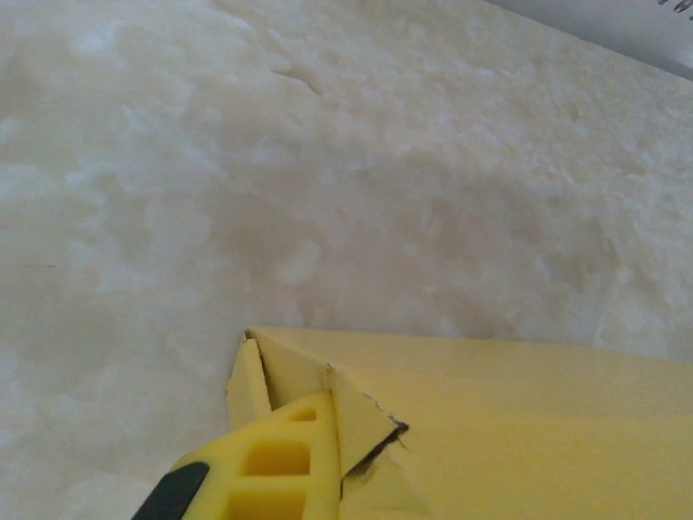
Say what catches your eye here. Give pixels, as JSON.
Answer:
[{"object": "box", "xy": [520, 423]}]

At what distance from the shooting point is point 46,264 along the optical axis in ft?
0.521

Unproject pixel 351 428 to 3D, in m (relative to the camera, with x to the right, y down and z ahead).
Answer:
(0.002, 0.029, 0.075)

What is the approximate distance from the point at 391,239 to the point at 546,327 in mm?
112

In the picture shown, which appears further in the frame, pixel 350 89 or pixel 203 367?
pixel 350 89

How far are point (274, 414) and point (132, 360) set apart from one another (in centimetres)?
10.5

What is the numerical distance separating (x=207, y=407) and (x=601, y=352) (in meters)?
0.230

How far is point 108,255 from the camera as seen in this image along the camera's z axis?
0.169 m

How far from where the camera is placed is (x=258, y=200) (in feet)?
0.660

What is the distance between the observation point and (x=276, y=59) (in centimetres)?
22.9

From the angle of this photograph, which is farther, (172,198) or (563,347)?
(563,347)

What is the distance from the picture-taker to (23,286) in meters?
0.154

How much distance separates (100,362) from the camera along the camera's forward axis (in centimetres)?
15.7

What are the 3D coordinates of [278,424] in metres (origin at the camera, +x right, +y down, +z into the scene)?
(-0.011, 0.029, 0.076)

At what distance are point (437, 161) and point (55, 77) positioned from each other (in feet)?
0.644

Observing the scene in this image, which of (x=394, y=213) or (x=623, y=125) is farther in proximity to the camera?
(x=623, y=125)

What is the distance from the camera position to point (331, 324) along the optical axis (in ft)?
0.651

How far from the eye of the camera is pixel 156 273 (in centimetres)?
17.4
